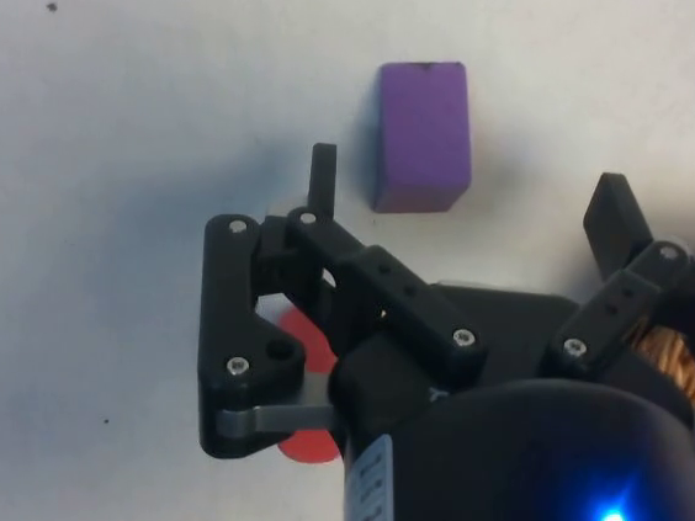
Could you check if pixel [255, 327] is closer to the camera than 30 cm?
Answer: Yep.
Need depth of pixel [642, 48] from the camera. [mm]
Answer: 260
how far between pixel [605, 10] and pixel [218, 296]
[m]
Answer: 0.172
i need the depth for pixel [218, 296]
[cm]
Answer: 15.8
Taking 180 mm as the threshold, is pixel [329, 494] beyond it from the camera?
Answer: Yep.
